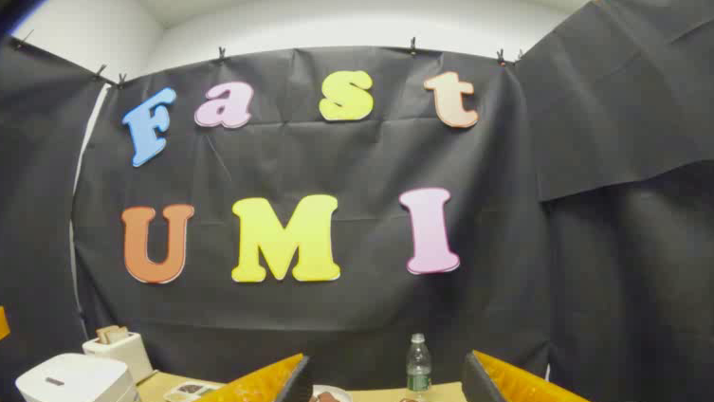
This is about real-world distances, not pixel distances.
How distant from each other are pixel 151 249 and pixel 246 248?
36.9cm

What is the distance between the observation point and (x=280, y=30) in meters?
1.231

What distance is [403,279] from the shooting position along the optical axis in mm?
900

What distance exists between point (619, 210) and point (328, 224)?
0.899m

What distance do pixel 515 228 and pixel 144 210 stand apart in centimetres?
131.3

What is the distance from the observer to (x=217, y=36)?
1.178m

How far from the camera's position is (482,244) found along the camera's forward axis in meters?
0.925

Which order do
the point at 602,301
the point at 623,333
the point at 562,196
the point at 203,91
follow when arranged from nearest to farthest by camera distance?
the point at 623,333
the point at 602,301
the point at 562,196
the point at 203,91

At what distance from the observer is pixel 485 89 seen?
44.18 inches

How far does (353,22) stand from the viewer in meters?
1.300

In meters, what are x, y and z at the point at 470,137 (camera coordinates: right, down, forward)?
(0.411, -0.279, 1.038)

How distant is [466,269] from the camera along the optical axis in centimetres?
90.3

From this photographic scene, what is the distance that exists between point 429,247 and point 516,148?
0.554 m

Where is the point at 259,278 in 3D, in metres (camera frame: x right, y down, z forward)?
(-0.323, 0.275, 0.918)

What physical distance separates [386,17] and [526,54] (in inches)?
29.70

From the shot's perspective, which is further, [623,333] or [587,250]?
[587,250]

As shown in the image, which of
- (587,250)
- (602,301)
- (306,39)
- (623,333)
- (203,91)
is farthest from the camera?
(306,39)

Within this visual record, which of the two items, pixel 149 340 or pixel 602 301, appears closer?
pixel 602 301

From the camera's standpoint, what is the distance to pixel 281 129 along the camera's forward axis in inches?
42.25

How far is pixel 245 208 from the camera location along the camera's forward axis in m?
0.986

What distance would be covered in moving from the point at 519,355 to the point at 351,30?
1728 millimetres

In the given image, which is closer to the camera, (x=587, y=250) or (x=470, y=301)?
(x=587, y=250)

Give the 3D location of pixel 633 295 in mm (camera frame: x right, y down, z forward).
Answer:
(732, 251, 506)
